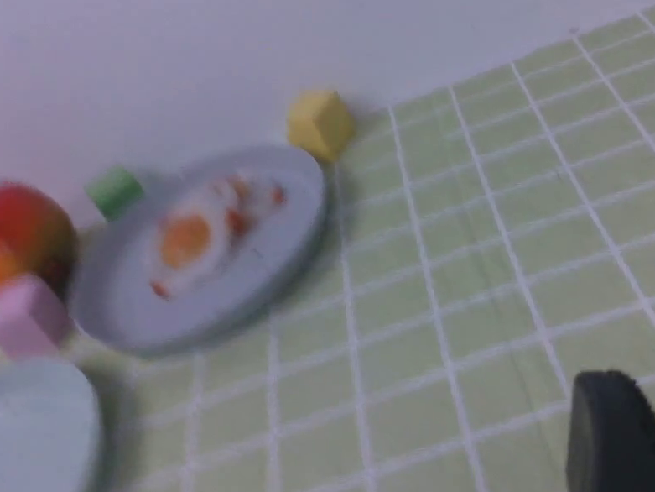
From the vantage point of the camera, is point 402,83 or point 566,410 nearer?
point 566,410

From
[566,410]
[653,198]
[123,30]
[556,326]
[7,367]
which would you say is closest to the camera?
[566,410]

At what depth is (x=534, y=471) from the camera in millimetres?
302

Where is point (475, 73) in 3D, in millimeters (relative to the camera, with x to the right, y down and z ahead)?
(113, -132, 576)

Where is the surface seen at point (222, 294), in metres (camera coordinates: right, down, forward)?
(-0.065, 0.030, 0.482)

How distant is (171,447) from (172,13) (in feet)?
1.00

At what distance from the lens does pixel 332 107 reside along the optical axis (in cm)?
55.1

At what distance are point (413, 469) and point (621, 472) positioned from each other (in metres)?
0.25

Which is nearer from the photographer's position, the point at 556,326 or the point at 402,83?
the point at 556,326

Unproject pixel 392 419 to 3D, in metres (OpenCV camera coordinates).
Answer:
(0.031, 0.081, 0.354)

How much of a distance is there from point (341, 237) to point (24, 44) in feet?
0.90

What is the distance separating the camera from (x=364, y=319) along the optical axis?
16.25 inches

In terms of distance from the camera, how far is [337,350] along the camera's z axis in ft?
1.33

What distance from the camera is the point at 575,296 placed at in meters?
0.36

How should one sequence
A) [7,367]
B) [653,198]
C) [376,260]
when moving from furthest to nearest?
[7,367] > [376,260] > [653,198]

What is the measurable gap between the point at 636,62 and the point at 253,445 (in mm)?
349

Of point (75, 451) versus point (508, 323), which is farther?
point (75, 451)

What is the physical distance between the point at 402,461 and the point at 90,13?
0.39 meters

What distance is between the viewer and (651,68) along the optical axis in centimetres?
48.5

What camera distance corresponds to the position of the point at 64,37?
557 mm

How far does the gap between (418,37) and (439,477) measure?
34.5 centimetres

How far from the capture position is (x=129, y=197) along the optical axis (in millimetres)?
592

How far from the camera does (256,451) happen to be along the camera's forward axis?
1.237 feet
